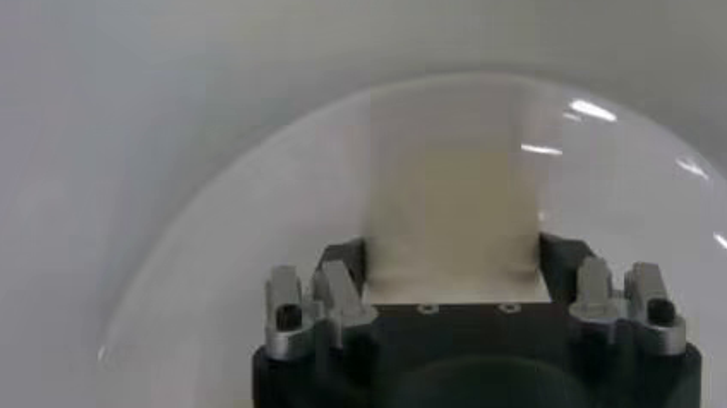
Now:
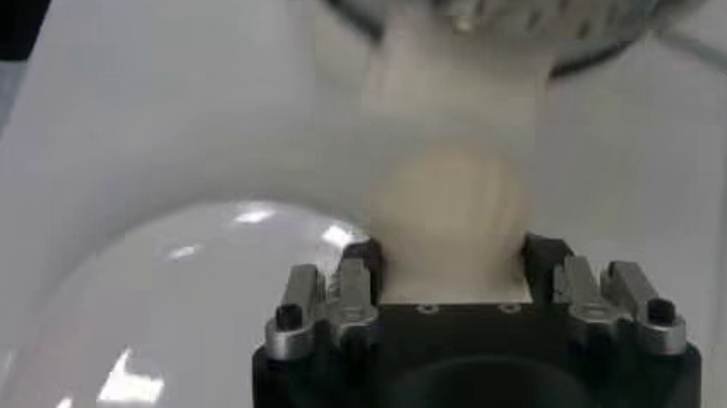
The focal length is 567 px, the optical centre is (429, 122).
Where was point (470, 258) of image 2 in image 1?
moved
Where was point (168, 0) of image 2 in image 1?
out of view
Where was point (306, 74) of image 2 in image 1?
out of view
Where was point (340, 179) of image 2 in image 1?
[540, 30]
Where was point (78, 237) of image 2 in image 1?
[144, 200]
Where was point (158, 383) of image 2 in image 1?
hidden
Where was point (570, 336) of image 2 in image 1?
on the gripper
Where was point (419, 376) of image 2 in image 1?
on the gripper
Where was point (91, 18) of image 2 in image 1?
out of view
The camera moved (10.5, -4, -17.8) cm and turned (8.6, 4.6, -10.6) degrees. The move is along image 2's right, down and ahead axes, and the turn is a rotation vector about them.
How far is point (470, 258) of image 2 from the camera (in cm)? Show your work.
Match in image 1: it moved, so can't triangulate
Estimated depth ≈ 22.9 cm
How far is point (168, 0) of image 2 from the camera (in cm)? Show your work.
Match in image 1: out of view, so can't triangulate
Estimated depth ≈ 44.7 cm
